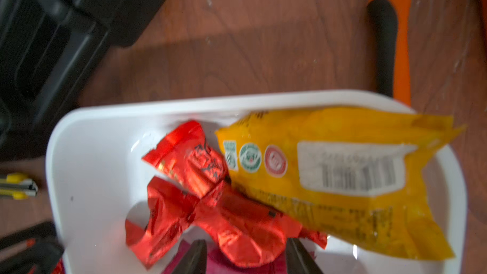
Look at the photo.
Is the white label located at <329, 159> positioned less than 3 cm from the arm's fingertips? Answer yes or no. no
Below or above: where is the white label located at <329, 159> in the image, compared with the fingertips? above
